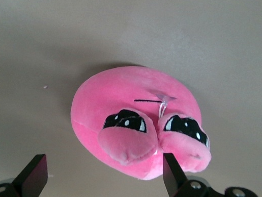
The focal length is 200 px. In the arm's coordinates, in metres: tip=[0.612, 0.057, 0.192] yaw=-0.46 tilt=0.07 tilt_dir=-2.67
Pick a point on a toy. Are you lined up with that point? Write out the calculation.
Toy: at (132, 105)
Spot straight below the gripper: (106, 149)
Offset right in the image: about 0.025 m
Offset up in the image: about 0.028 m
Image right, in the arm's axes = (cos(yaw), sin(yaw)) = (cos(-0.46), sin(-0.46)) = (0.896, -0.444)
Image up, in the arm's axes = (-sin(yaw), cos(yaw)) = (0.444, 0.896)
Move = offset right * image right + offset up * image up = 0.025 * (0.896, -0.444) + 0.028 * (0.444, 0.896) = (0.035, 0.014) m
Target = tip + move = (0.612, 0.057) + (0.035, 0.014) = (0.647, 0.071) m
Distance to move = sqrt(0.035^2 + 0.014^2) = 0.038 m
Lined up (within 0.02 m)? 0.038 >= 0.02, so no
